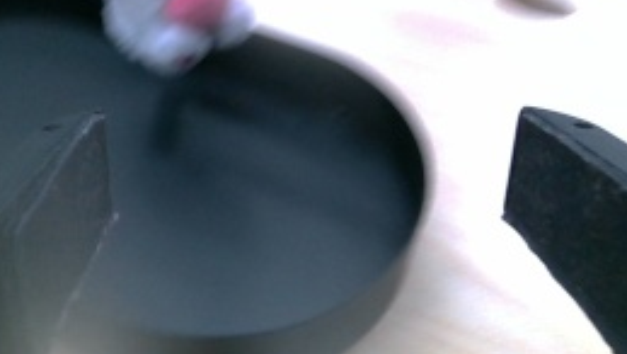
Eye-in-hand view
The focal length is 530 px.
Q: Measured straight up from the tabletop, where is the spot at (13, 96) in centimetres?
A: 0.0cm
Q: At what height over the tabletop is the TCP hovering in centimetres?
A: 8.4cm
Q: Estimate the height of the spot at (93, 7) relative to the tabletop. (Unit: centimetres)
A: 1.8cm
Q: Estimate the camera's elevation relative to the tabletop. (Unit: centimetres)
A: 15.5cm
